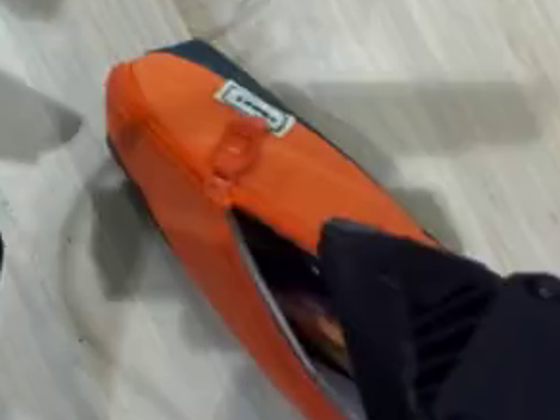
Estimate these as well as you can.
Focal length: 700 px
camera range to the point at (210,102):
32 centimetres
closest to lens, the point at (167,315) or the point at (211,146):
the point at (211,146)
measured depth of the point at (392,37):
38 centimetres
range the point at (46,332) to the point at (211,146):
18 centimetres
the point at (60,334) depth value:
39 centimetres
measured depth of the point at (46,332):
39 centimetres
